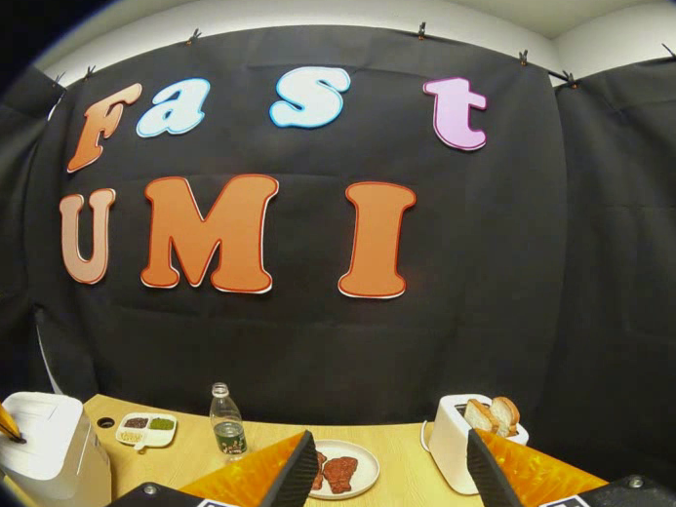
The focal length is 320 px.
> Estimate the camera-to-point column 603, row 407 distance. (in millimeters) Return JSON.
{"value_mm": 457}
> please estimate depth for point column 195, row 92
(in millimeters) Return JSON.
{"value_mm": 694}
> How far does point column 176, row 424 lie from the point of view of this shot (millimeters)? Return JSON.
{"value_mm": 599}
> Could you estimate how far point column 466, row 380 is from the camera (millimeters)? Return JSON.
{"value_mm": 722}
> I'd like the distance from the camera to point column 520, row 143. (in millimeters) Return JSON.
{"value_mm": 734}
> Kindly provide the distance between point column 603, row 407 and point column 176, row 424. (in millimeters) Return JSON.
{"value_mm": 1080}
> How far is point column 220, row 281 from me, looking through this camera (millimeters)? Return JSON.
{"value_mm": 703}
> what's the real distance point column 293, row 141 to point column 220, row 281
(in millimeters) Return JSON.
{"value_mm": 407}
